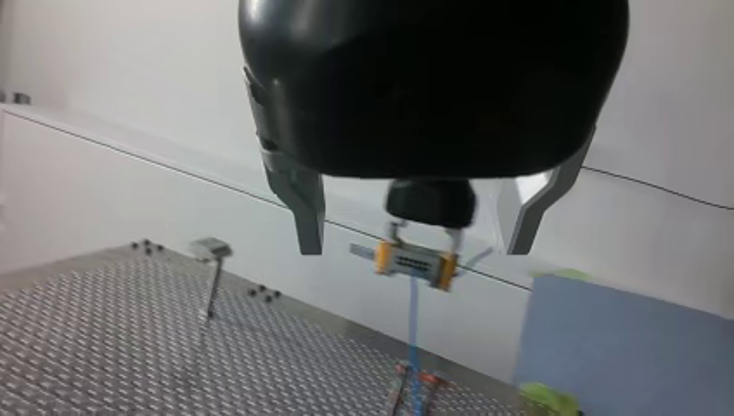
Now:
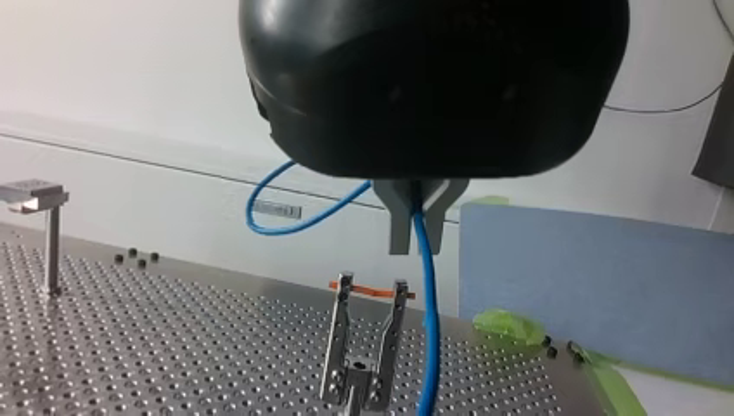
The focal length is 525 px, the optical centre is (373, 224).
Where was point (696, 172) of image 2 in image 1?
out of view
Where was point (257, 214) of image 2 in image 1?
[352, 256]
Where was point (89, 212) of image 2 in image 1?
[224, 236]
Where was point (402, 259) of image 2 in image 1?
[476, 314]
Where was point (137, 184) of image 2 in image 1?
[264, 219]
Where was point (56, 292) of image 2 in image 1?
[210, 315]
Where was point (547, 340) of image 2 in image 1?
[580, 413]
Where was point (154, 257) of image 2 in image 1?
[277, 294]
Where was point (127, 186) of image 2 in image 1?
[256, 219]
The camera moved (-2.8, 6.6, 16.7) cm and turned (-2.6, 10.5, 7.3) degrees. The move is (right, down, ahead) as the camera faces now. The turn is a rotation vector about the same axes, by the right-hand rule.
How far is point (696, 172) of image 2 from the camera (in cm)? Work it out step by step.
Same point in image 1: out of view, so can't triangulate
Depth by eye ≈ 117.6 cm
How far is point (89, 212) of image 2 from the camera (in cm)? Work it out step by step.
Same point in image 1: (224, 236)
Lens distortion: small
With the camera's turn undone = (224, 236) rotated by (2.6, -10.5, -7.3) degrees = (115, 239)
Shift in y = 239 - 212 = 27 px
Pixels from centre = 239 - 224 = 15 px
Depth = (focal length * move down - pixels from centre * move ahead) / shift = (525 * 6.6 - 15 * 16.7) / 27 = (3465 - 250.5) / 27 = 3214.5 / 27 = 119.1 cm
